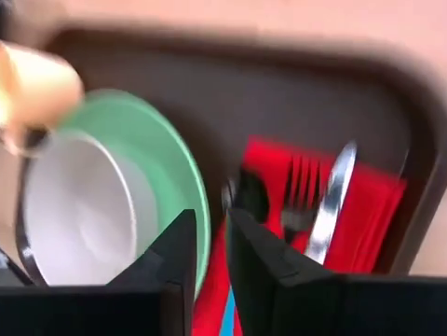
Is the fork near (300, 187) leftwards compared to the claw? Yes or no? no
Would you say the spoon near (248, 198) is left or right of the gripper? Reply in plain English. For the spoon near (248, 198), it's right.
The knife near (334, 201) closer than 0.07m to the fingertips? Yes or no? no
Distance the end effector must still advance to draw even with the fork near (300, 187)? Reply in plain English. 0.112m ahead.
